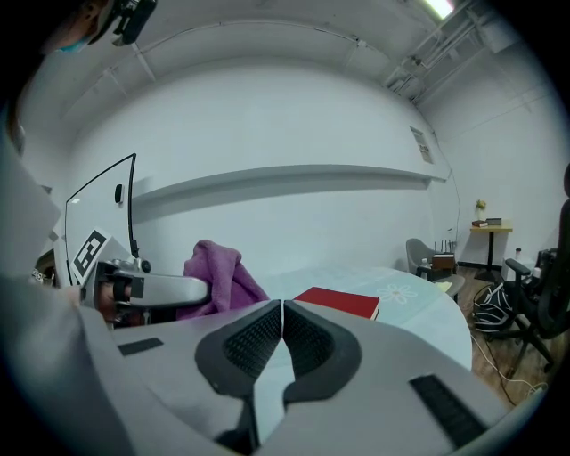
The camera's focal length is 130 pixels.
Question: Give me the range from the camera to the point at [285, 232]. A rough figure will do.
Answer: Its depth is about 96 cm.

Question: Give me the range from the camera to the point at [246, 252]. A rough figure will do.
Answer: Its depth is about 91 cm.

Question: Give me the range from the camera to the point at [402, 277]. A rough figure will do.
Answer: Its depth is about 49 cm.

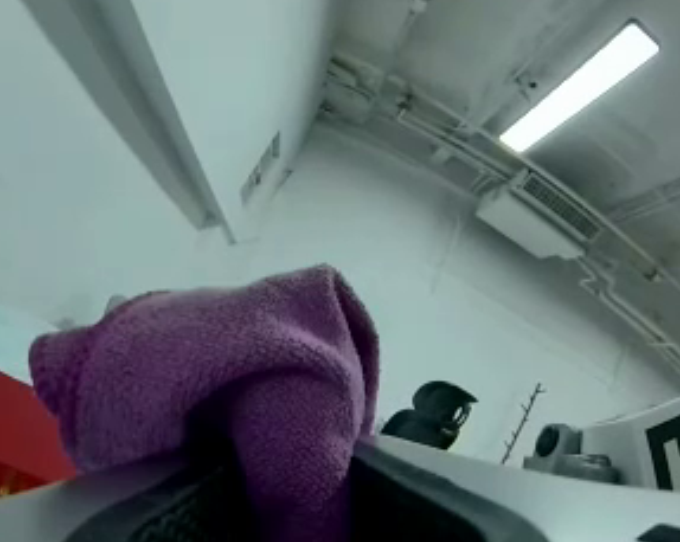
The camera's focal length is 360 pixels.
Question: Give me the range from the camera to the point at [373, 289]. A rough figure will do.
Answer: Its depth is about 316 cm.

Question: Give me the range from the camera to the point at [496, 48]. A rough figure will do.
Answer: Its depth is about 214 cm.

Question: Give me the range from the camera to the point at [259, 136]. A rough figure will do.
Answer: Its depth is about 200 cm.

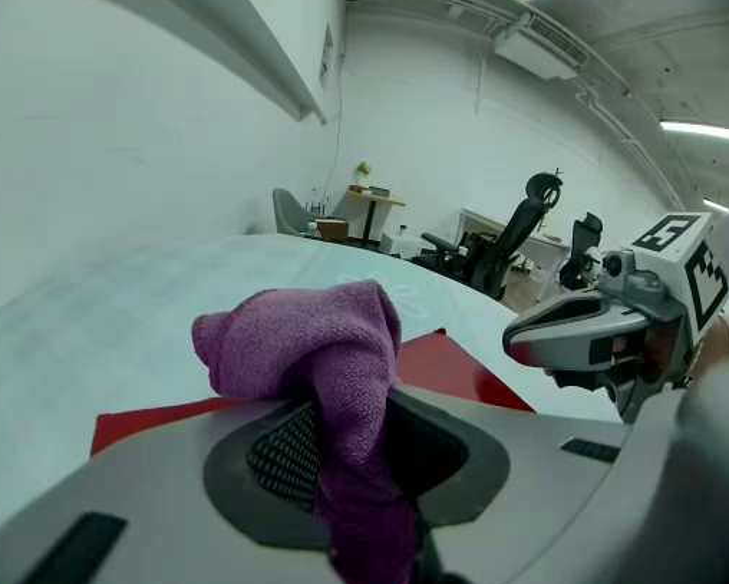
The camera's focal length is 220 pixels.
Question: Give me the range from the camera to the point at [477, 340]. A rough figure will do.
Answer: Its depth is about 29 cm.

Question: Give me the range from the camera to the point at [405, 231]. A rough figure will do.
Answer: Its depth is about 268 cm.

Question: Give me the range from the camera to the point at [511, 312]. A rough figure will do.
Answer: Its depth is about 38 cm.

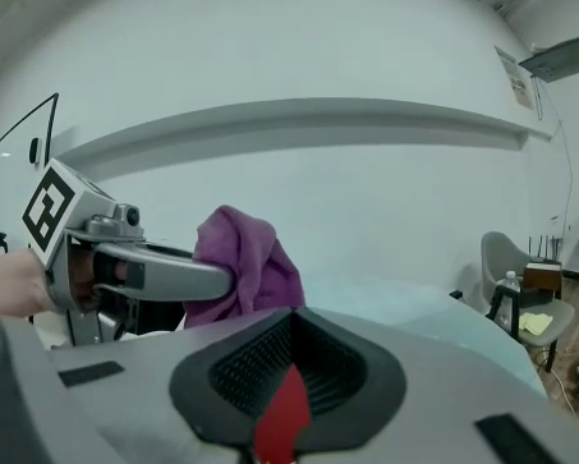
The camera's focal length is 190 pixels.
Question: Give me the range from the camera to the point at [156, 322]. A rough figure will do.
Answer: Its depth is about 16 cm.

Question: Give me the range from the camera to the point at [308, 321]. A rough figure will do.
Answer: Its depth is about 10 cm.

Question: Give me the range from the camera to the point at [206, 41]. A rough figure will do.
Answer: Its depth is about 57 cm.

